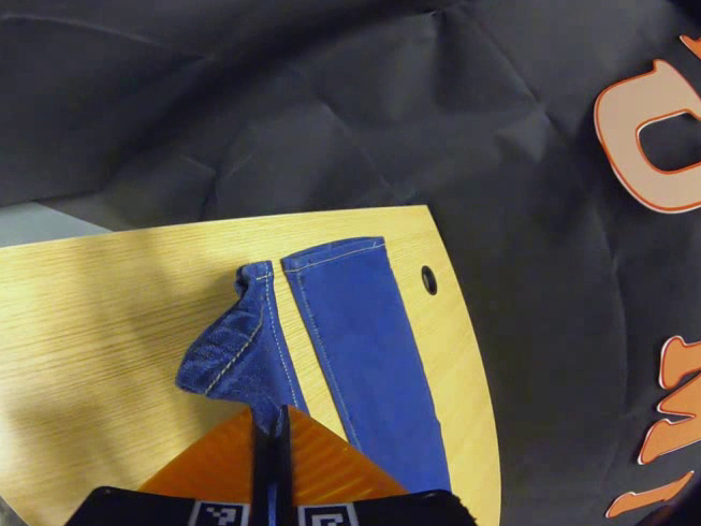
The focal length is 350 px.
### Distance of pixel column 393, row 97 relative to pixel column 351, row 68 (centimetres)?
Close to 10.1 cm.

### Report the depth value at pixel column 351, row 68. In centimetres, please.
Pixel column 351, row 68 sits about 55.7 cm away.

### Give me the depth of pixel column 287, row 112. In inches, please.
Roughly 25.3 in.

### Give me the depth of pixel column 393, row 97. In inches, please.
Maybe 23.0 in.

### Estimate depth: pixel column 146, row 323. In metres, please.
Around 0.210 m.

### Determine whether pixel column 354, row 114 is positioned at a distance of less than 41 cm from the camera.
no

